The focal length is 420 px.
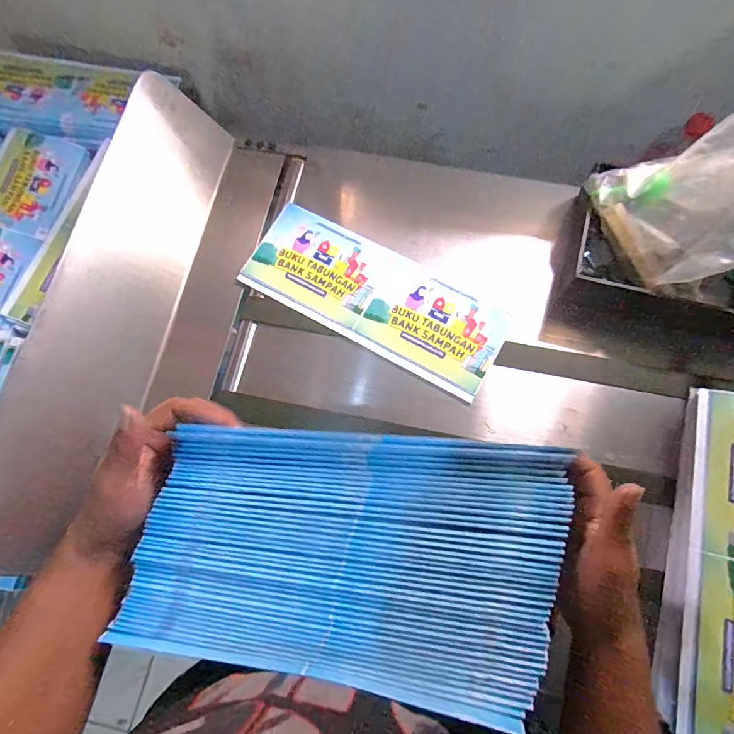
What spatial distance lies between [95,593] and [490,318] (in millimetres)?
437

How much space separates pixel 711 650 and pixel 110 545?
487 mm

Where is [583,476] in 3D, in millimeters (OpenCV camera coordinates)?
(170, 86, 319)

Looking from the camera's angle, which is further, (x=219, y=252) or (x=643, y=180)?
(x=219, y=252)

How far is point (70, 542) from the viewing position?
0.312m

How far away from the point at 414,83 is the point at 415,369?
53.7 cm

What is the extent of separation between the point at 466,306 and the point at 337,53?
1.688 feet

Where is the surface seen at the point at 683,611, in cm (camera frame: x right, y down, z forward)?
(27.8, 21.5, 34.4)

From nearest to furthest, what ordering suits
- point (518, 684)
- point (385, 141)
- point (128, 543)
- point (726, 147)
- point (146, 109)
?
point (518, 684) → point (128, 543) → point (726, 147) → point (146, 109) → point (385, 141)

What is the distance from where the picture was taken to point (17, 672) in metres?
0.287

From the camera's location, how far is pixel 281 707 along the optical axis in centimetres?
24.8

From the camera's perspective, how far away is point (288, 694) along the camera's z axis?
261 mm

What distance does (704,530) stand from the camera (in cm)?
35.3

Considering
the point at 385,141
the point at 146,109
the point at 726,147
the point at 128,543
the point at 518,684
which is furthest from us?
the point at 385,141

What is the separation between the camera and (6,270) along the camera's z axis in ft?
2.092

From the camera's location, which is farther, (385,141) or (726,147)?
(385,141)

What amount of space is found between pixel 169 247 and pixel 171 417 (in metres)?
0.265

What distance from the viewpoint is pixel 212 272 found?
1.769 ft

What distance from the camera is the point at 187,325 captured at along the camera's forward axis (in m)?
0.515

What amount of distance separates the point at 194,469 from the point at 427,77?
71.1 cm

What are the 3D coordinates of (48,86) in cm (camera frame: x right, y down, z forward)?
(-48.7, -42.6, 70.7)

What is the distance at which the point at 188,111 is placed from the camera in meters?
0.539

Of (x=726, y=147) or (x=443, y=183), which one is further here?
(x=443, y=183)
